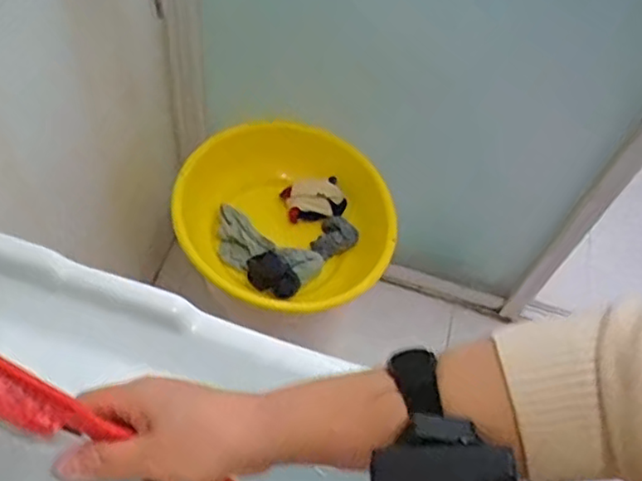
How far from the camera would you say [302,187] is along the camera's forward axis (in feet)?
3.779

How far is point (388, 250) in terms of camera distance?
3.461ft

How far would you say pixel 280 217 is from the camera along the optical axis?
115.7 cm

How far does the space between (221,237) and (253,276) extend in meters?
0.098

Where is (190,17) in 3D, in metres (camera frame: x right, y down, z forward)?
(-0.208, -0.355, 1.011)

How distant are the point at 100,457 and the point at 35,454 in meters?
0.038

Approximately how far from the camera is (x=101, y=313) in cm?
58.4

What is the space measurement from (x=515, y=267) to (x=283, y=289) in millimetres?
638

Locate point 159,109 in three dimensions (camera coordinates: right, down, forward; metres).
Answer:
(-0.280, -0.226, 1.105)

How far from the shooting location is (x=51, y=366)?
22.63 inches

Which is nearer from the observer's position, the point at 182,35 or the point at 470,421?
the point at 470,421

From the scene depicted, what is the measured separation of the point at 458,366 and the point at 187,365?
0.308 meters

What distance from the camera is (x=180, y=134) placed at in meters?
1.195

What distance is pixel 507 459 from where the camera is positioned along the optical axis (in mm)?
317

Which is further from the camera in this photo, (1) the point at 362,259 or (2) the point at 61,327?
(1) the point at 362,259

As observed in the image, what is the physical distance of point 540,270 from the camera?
1445mm

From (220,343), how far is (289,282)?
1.518 ft

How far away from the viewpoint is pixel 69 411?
1.186 feet

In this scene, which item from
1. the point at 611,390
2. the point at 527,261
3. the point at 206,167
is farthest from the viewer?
the point at 527,261

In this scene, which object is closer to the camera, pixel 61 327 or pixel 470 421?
pixel 470 421

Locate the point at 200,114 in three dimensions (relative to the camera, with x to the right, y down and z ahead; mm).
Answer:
(-226, -236, 1194)

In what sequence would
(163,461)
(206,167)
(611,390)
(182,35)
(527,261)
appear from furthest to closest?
1. (527,261)
2. (206,167)
3. (182,35)
4. (163,461)
5. (611,390)

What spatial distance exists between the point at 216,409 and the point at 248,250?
706 mm
